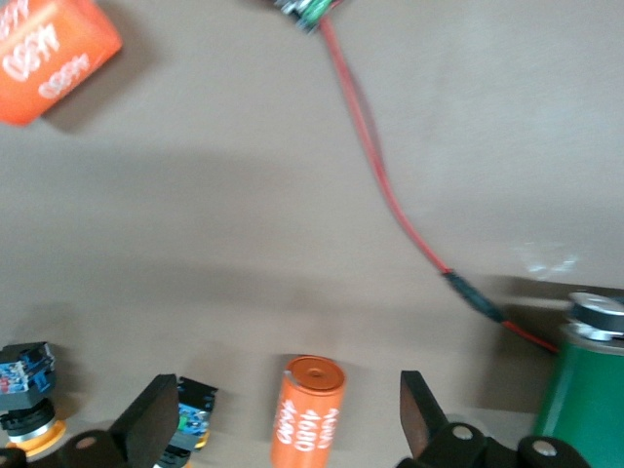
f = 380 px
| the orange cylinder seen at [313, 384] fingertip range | 11 cm |
